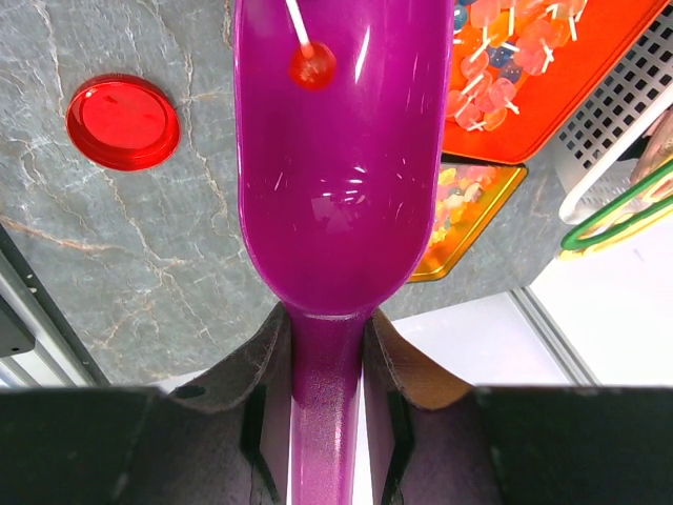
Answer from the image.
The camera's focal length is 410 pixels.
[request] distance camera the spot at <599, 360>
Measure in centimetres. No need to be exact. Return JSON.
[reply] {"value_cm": 66}
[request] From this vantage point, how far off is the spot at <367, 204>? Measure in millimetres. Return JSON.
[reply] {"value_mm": 116}
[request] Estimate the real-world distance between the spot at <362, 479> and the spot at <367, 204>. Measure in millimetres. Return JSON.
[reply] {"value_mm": 530}
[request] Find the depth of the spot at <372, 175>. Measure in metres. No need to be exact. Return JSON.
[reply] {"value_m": 0.11}
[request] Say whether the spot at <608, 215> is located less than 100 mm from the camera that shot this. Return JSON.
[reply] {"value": false}
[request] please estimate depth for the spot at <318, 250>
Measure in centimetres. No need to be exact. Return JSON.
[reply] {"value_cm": 12}
